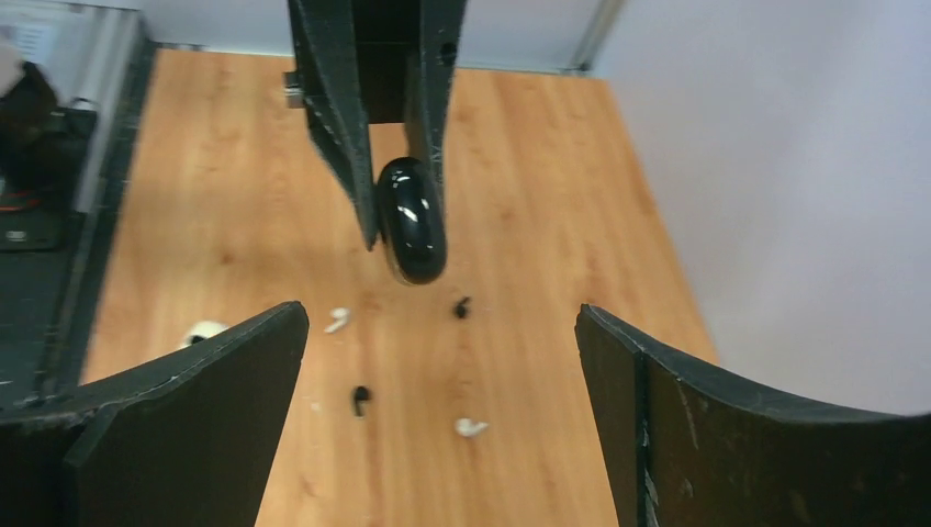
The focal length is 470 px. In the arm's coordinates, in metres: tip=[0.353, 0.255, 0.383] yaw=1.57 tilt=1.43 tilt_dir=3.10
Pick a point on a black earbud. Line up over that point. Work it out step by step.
Black earbud: pixel (405, 191)
Spot straight below the gripper: (364, 470)
Gap right in the image ≈ -0.014 m, ignoring height (the point only appears right of the landing spot because of the viewpoint)
Gap up in the image ≈ 0.058 m
Image right, in the arm's axes = (cos(yaw), sin(yaw)) = (cos(1.57), sin(1.57)) = (0.001, 1.000)
Image up, in the arm's axes = (-sin(yaw), cos(yaw)) = (-1.000, 0.001)
Move = gap right · image right + gap up · image up = -0.014 · (0.001, 1.000) + 0.058 · (-1.000, 0.001) = (-0.058, -0.014) m
Target = tip + move = (0.353, 0.255) + (-0.058, -0.014) = (0.295, 0.241) m
Length of the move = √((-0.058)² + (-0.014)²) = 0.060 m
Lined up before moving (within 0.02 m)? 0.060 ≥ 0.02, so no
